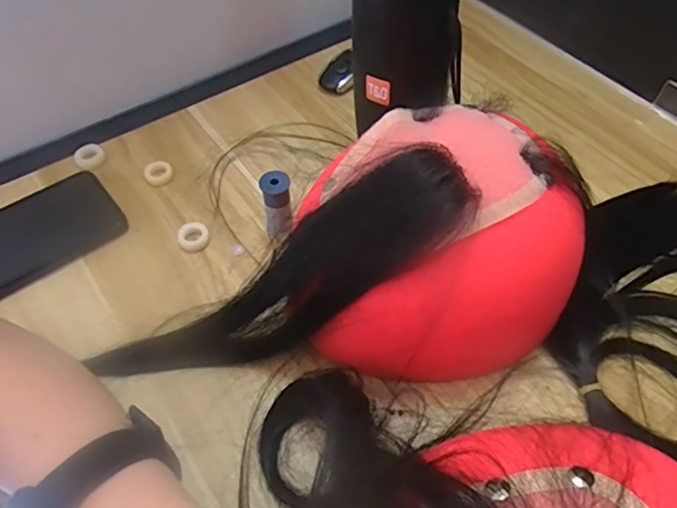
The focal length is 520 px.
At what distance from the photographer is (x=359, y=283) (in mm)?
280

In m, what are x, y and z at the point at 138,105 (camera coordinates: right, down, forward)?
(-0.188, -0.140, 0.492)

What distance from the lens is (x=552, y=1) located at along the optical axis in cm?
56.0

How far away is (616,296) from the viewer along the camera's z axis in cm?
37.1

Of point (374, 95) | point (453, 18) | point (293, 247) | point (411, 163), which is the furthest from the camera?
point (374, 95)

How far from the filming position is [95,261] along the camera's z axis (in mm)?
395

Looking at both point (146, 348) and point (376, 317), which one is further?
point (146, 348)

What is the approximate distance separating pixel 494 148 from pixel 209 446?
0.240 m

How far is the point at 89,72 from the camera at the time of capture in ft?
1.388

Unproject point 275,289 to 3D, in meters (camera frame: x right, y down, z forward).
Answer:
(-0.037, 0.021, 0.307)

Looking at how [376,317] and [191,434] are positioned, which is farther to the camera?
[191,434]

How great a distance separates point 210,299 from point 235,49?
0.269 m

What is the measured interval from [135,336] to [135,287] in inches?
1.56

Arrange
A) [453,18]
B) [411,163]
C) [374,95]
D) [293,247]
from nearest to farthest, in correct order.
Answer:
1. [411,163]
2. [293,247]
3. [453,18]
4. [374,95]

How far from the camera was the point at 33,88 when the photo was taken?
15.75 inches

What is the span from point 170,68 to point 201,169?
108mm

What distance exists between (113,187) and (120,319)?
0.133m

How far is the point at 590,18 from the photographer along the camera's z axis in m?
0.554

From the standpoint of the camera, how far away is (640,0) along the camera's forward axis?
527mm

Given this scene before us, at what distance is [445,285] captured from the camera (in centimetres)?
26.7

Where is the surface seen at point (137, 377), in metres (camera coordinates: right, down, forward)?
(-0.130, 0.079, 0.339)

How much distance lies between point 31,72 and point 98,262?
0.480 ft

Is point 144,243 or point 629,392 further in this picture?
point 144,243
